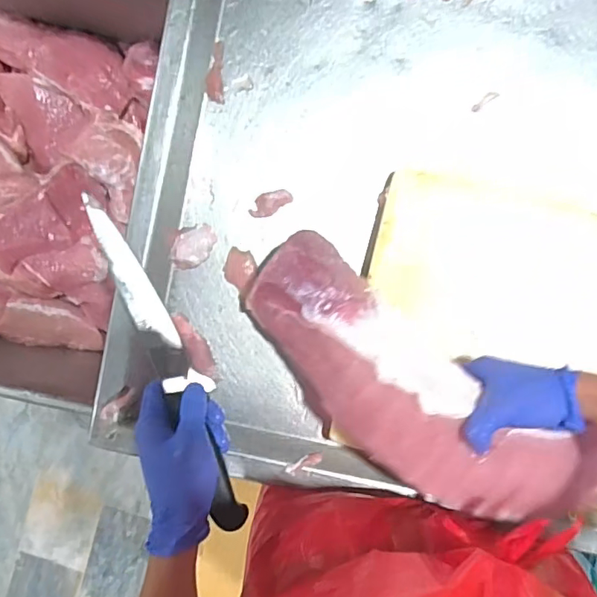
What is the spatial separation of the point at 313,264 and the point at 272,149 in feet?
0.547

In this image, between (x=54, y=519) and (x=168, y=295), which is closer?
(x=168, y=295)

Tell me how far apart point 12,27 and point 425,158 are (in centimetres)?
85.2

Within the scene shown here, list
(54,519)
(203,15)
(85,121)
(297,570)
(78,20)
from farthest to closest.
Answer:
(54,519), (78,20), (85,121), (203,15), (297,570)

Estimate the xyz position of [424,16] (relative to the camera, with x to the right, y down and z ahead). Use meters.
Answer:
(0.138, -0.308, 0.559)

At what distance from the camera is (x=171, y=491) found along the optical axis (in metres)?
0.420

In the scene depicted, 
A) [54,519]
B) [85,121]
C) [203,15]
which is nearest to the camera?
[203,15]

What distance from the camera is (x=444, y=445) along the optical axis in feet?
1.496

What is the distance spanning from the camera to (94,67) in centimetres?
94.4

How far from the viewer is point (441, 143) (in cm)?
56.1

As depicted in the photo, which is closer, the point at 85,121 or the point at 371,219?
the point at 371,219

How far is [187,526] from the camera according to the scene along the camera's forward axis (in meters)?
0.413

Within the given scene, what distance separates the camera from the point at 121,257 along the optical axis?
0.484m

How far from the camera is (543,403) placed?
0.436 m

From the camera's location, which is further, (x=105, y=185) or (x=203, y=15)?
(x=105, y=185)

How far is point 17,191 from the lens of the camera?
93.3 cm

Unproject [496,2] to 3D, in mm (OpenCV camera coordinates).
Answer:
(217, -325, 561)

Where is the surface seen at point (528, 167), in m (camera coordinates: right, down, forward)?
(0.253, -0.144, 0.562)

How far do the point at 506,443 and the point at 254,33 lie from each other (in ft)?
1.619

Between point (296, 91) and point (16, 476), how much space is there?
1473mm

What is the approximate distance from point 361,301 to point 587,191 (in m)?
0.294

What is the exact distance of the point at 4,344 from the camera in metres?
1.054

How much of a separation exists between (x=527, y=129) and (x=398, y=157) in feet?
0.478
